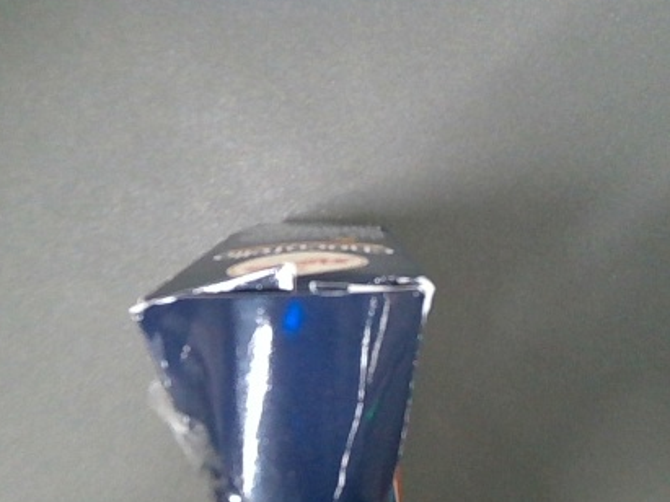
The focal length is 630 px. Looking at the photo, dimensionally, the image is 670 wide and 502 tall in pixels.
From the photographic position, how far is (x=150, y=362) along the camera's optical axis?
224 mm

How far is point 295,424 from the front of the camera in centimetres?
8.1

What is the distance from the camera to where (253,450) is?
81 mm

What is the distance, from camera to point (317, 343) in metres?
0.080

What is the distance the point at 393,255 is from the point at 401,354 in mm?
37

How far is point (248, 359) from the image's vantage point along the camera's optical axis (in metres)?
0.080

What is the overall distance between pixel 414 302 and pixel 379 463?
23 millimetres

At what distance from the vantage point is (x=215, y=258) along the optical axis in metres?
0.113

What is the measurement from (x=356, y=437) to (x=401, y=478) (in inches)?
6.16

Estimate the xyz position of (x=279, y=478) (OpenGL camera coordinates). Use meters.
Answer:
(-0.007, -0.030, -0.081)

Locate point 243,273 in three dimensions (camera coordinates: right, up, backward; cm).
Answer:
(-1.3, -0.3, -9.5)

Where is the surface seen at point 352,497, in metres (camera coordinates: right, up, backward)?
(0.002, -0.034, -0.084)

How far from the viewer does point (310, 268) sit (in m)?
0.101

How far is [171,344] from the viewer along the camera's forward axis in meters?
0.084

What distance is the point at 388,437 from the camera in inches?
3.46
